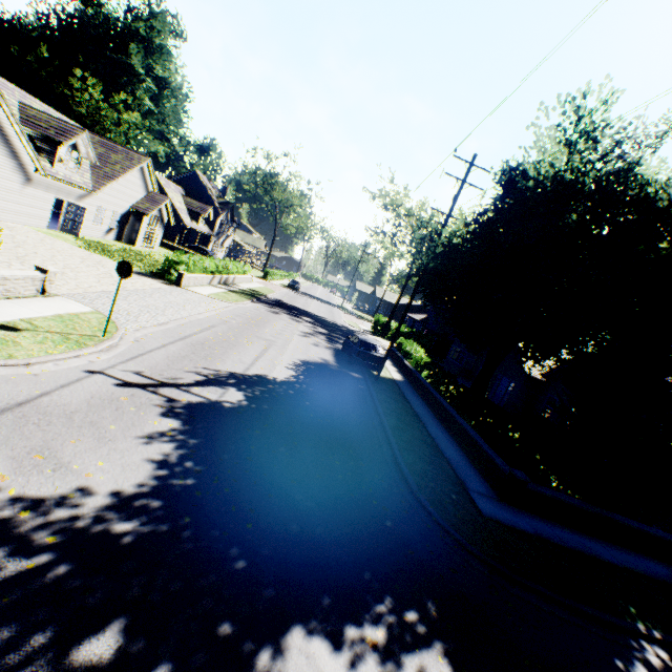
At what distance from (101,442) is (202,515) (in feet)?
7.51

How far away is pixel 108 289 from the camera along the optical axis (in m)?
14.9

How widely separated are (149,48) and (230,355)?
73.2 meters

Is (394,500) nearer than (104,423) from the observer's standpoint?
No

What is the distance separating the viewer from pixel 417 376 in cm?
2033

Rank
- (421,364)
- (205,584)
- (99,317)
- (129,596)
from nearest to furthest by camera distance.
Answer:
(129,596)
(205,584)
(99,317)
(421,364)

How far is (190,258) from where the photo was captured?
76.7ft

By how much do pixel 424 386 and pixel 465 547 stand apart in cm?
1202

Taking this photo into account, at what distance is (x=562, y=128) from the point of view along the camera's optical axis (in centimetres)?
1198

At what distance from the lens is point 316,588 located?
479cm

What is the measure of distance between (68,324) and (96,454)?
5919 mm

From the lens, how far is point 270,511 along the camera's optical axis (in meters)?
5.86

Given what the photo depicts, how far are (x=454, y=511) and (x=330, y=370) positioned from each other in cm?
942

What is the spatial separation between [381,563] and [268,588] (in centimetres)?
215

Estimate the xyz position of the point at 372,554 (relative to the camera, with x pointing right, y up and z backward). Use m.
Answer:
(0.63, -3.80, -5.84)

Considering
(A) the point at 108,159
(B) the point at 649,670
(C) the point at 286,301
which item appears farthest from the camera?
(C) the point at 286,301

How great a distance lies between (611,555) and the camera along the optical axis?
30.2 ft

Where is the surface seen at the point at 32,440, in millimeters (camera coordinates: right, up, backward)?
(-4796, -1648, -5301)

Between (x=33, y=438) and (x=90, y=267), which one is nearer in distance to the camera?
(x=33, y=438)

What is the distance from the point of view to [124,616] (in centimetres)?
358

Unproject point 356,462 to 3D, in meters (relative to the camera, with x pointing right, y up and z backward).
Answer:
(0.54, -3.31, -8.78)

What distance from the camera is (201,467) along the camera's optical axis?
6.23 m

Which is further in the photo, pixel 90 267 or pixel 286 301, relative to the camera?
pixel 286 301
